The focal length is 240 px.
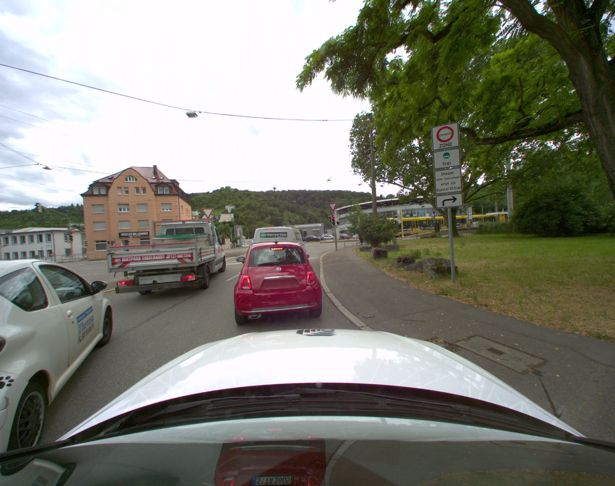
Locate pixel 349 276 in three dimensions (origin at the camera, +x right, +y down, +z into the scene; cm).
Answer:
(144, 115, 809)

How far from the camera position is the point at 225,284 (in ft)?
27.0

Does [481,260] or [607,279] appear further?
[481,260]

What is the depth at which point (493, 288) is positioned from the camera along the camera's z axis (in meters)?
5.05

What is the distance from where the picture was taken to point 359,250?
16.1 m

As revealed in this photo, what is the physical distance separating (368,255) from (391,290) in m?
7.55

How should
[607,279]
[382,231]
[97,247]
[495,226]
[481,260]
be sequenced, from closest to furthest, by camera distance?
[607,279] → [481,260] → [382,231] → [495,226] → [97,247]

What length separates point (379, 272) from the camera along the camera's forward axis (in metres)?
8.44

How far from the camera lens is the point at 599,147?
4058 millimetres

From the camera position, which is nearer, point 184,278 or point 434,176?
point 434,176

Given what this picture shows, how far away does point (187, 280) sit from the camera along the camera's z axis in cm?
665

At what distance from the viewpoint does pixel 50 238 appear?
167ft

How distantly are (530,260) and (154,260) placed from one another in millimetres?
11431

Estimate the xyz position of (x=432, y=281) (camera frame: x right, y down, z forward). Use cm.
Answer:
(334, 103, 621)

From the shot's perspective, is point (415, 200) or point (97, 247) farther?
point (97, 247)

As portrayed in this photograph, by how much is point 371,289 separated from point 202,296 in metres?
4.64

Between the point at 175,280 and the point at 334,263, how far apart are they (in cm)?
710

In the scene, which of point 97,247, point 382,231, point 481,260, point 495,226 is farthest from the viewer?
point 97,247

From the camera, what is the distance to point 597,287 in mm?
4417

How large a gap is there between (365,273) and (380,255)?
287cm

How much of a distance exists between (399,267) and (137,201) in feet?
171

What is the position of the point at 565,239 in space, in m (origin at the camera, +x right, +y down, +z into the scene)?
(16.25, -0.21, 14.41)

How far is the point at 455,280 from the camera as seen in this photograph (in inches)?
237
